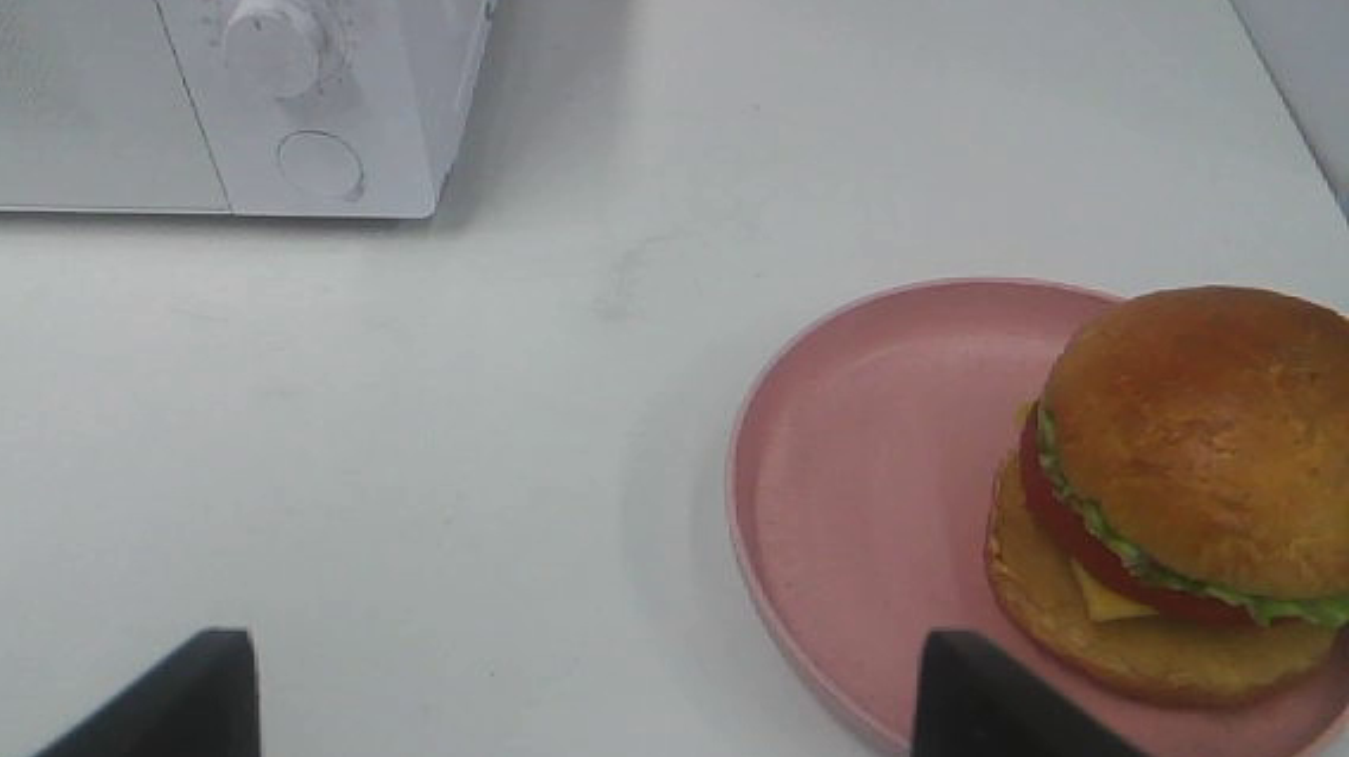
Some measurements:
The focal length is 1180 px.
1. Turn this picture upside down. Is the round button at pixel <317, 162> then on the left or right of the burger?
right
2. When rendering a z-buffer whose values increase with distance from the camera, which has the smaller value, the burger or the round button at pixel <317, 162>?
the burger
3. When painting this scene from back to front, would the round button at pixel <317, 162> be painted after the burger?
no
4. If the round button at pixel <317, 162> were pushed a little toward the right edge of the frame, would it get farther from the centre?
no
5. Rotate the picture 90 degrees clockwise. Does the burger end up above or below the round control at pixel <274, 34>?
below
